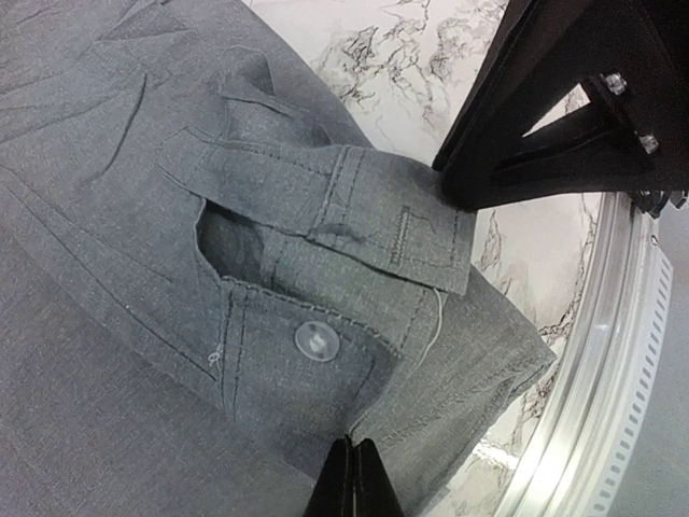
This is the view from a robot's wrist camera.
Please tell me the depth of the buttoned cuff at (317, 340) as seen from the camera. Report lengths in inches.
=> The buttoned cuff at (317, 340) sits about 3.5 in away.
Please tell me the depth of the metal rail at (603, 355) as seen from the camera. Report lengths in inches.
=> The metal rail at (603, 355) sits about 8.3 in away.
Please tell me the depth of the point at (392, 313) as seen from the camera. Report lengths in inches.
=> The point at (392, 313) sits about 3.9 in away.
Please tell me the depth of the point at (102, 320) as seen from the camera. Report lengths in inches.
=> The point at (102, 320) sits about 5.4 in away.
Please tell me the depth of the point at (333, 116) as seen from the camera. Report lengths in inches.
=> The point at (333, 116) sits about 7.0 in away.
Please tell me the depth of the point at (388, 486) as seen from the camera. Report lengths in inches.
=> The point at (388, 486) sits about 2.7 in away.
